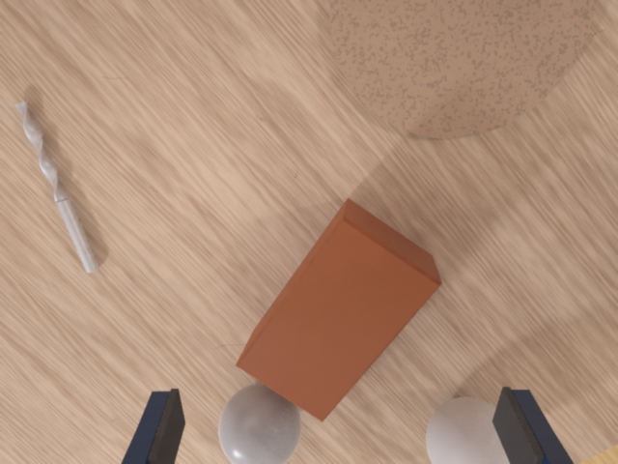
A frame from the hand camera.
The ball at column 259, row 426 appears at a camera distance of 19.4 centimetres.
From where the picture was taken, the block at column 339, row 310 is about 17.4 centimetres away.
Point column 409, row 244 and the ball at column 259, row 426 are 10.4 centimetres apart.
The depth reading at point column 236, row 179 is 19.9 centimetres.
